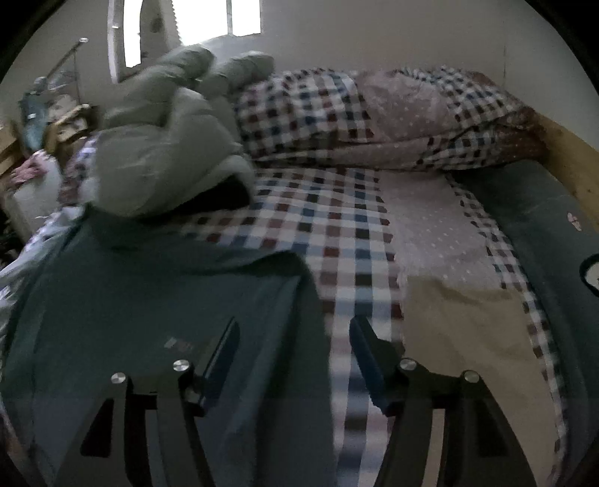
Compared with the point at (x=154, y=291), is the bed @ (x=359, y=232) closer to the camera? no
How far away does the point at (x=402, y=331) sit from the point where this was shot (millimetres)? The camera is 258 mm from the point at (x=402, y=331).
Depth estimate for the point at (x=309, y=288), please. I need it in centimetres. 29.2 cm or so.
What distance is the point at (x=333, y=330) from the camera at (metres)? 0.269 m from the camera.
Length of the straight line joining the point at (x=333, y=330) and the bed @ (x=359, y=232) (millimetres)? roughly 183 mm
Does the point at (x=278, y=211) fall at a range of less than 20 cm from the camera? no
